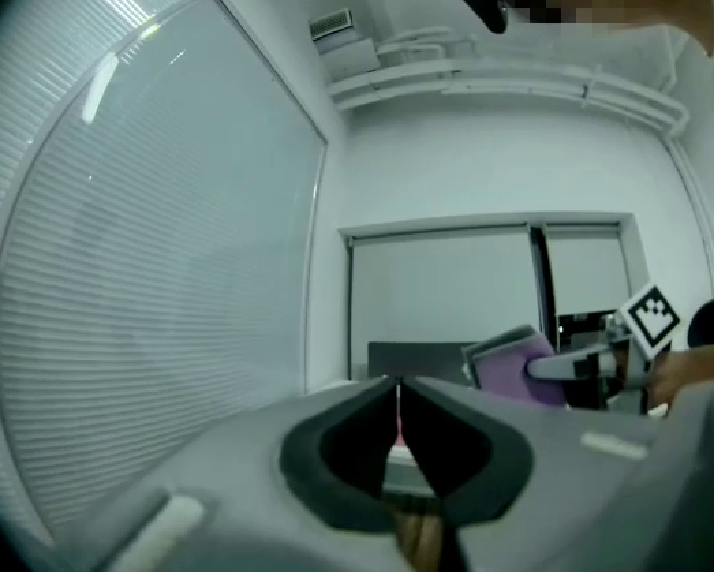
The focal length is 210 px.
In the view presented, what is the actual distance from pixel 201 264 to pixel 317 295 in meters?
0.71

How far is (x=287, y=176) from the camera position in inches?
42.13

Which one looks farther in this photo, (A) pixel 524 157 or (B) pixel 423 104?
(B) pixel 423 104

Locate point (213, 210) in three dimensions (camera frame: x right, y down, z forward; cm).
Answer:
(-56.5, -28.1, 71.3)

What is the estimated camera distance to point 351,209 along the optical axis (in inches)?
60.73

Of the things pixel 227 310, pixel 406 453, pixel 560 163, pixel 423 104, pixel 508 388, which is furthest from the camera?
pixel 423 104

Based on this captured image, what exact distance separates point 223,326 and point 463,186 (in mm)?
1594

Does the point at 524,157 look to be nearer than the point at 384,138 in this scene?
Yes

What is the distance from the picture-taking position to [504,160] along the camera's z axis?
3.672ft

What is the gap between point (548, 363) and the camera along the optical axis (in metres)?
0.17

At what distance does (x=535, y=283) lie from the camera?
3.490 feet

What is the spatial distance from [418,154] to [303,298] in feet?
4.52

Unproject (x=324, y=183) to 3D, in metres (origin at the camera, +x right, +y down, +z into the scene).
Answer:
(-0.248, -0.721, 1.373)

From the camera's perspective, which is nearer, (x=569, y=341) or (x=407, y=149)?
(x=569, y=341)

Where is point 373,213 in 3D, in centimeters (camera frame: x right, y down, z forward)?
(11.2, -53.5, 146.0)

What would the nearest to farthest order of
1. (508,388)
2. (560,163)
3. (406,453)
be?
(508,388), (406,453), (560,163)

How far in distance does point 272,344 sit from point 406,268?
991 millimetres

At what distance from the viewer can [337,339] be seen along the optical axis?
1505 millimetres

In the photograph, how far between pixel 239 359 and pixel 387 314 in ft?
3.14

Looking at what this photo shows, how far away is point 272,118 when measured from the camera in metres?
0.91

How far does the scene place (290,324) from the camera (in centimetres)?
111.4

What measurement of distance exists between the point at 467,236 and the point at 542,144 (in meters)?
1.05

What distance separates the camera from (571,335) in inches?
36.82
